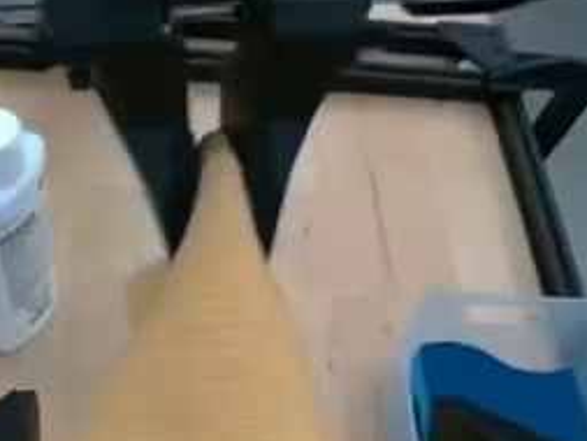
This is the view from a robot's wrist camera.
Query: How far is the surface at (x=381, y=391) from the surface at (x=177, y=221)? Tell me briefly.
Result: Approximately 35.4 cm.
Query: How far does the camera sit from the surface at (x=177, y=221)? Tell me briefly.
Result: Around 19.0 cm.
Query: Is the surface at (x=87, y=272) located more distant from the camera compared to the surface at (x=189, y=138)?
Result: yes
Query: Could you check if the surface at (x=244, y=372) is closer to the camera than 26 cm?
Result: yes
